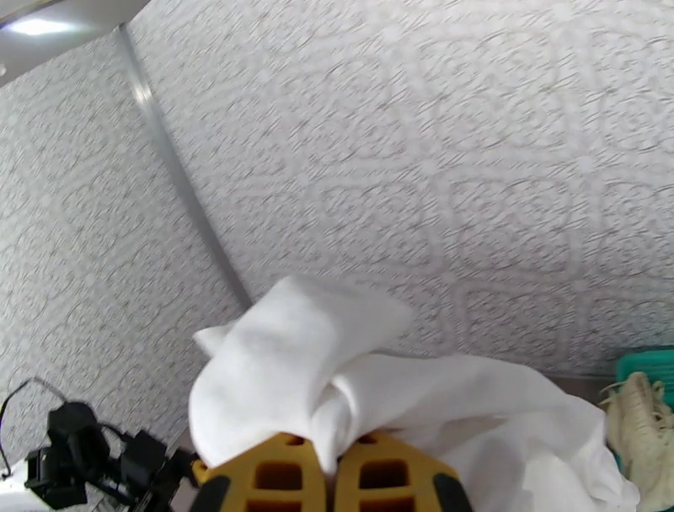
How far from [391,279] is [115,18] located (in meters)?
0.88

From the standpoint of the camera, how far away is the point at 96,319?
64.5cm

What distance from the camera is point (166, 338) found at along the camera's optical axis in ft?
2.64

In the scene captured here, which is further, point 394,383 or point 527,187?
point 527,187

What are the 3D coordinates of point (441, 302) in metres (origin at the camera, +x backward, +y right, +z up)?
(-0.653, 0.200, -0.082)

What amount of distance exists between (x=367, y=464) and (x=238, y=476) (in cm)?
2.8

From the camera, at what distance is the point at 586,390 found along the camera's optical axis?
511 millimetres

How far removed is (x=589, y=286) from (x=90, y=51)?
111.9cm

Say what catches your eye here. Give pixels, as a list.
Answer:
- beige shorts (636,413)

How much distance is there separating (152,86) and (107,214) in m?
0.31

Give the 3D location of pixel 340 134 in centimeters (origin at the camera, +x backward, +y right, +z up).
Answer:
(-54.0, 0.7, 19.8)

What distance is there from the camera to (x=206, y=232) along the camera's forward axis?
87.5 centimetres

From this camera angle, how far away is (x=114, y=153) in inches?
25.88

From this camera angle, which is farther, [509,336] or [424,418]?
[509,336]

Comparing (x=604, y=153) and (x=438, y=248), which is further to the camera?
(x=438, y=248)

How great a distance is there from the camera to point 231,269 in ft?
3.10

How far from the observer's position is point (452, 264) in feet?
1.93

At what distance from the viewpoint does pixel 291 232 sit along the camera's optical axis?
0.74 m
